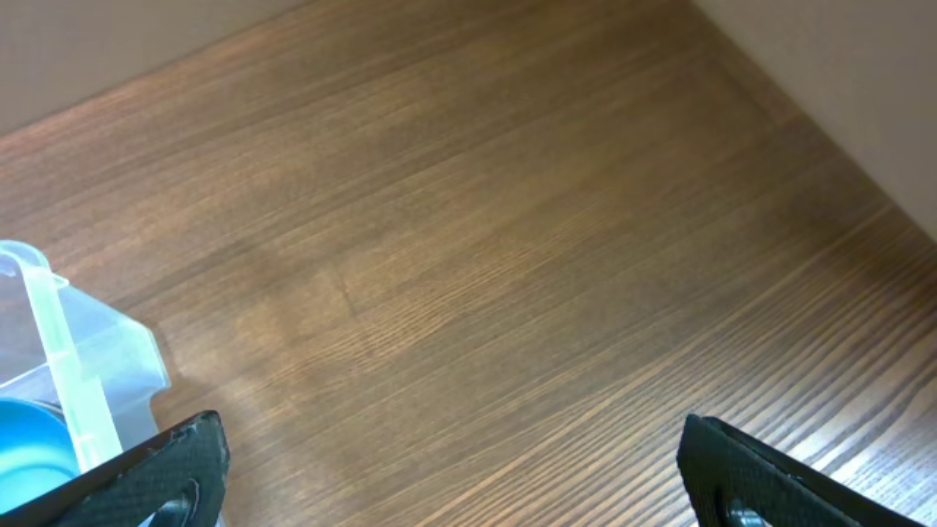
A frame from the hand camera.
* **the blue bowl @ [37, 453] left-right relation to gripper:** Left.
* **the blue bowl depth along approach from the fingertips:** 16.5 centimetres.
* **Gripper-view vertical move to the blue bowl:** Down.
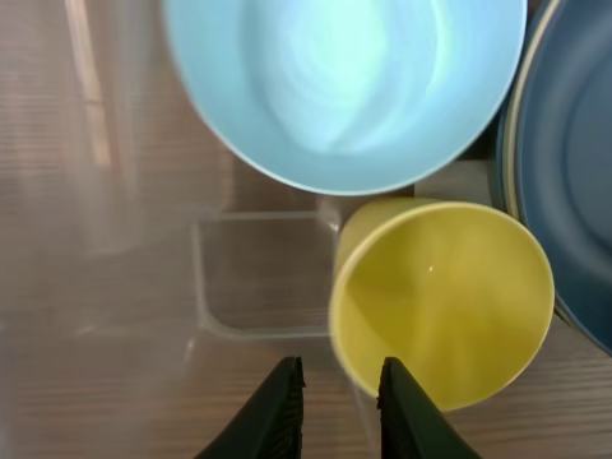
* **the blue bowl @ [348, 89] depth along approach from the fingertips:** 12.0 centimetres.
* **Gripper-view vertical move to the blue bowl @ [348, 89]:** Up.
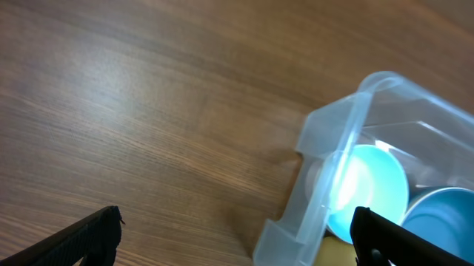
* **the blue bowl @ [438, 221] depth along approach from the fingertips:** 18.9 centimetres.
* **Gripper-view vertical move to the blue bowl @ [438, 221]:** Down.
